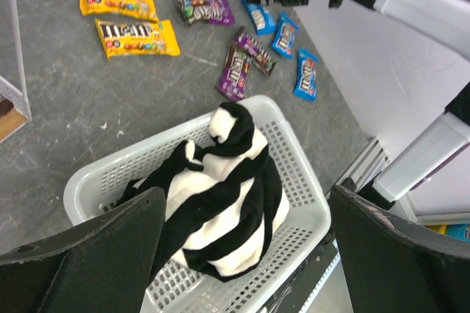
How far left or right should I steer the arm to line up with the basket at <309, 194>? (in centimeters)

Right by 11.0 cm.

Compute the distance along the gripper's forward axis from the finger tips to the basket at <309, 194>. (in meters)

0.189 m.

